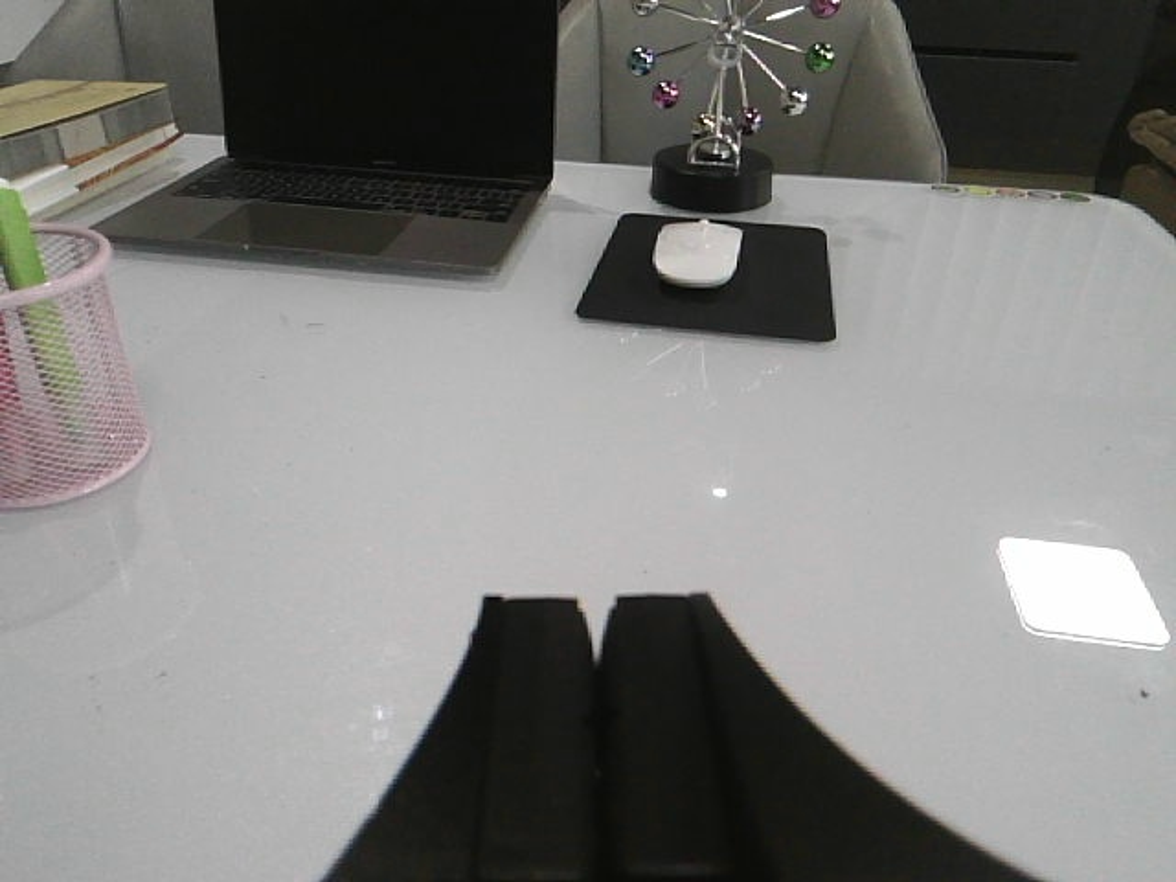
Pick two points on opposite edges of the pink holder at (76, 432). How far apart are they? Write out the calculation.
Actual size ≈ 12.1 cm
Edges: (75, 228), (75, 497)
Size in the image = 497 - 228 = 269 px
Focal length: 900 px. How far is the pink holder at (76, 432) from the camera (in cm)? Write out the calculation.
Distance = focal length · actual size / size in the image = 900 · 12.1 / 269 = 40.5 cm
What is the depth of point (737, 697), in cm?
8.9
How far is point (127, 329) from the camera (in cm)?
54.4
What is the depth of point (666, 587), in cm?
36.5
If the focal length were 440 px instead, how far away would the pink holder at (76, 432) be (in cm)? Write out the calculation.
Distance = focal length · actual size / size in the image = 440 · 12.1 / 269 = 19.8 cm
